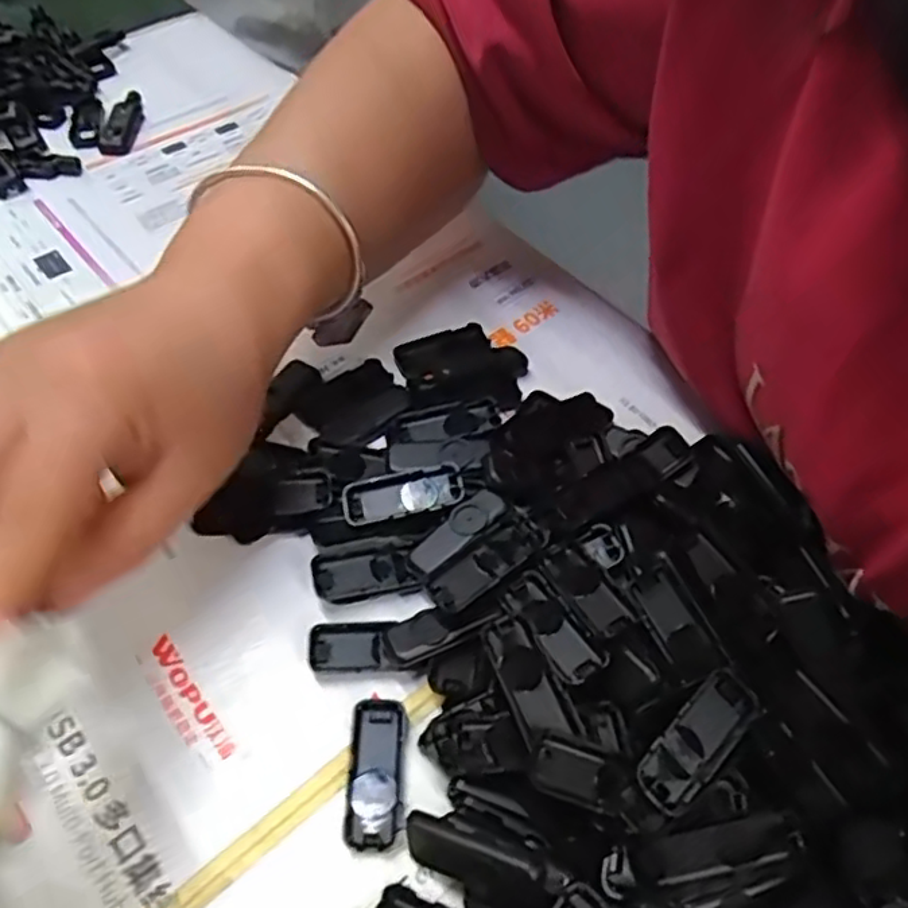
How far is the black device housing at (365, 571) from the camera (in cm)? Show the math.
Edges: (312, 579), (409, 562)
Real size: about 3.7 cm
Size in pixels = sqrt((409 - 312)^2 + (579 - 562)^2) = 98 px
Focal length: about 750 px
Distance = focal length * real size / size in pixels = 750 * 3.7 / 98 = 28.3 cm
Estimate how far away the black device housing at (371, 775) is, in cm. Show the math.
Edges: (382, 698), (370, 850)
Real size: about 5.0 cm
Size in pixels = sqrt((382 - 370)^2 + (850 - 698)^2) = 152 px
Distance = focal length * real size / size in pixels = 750 * 5.0 / 152 = 24.7 cm
